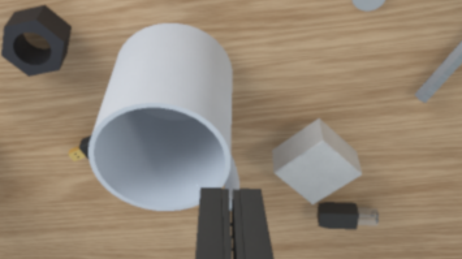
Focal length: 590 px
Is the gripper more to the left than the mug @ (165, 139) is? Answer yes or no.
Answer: no
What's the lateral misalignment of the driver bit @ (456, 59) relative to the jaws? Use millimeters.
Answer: My estimate is 152 millimeters to the right.
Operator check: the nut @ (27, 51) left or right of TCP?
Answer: Left, that's it.
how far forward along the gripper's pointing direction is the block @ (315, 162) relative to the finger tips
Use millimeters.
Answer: 193 millimeters along the approach axis.
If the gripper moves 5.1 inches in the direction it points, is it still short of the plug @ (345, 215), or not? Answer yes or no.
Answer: yes
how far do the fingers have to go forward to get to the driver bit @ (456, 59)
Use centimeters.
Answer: The driver bit @ (456, 59) is 20.6 centimeters ahead.
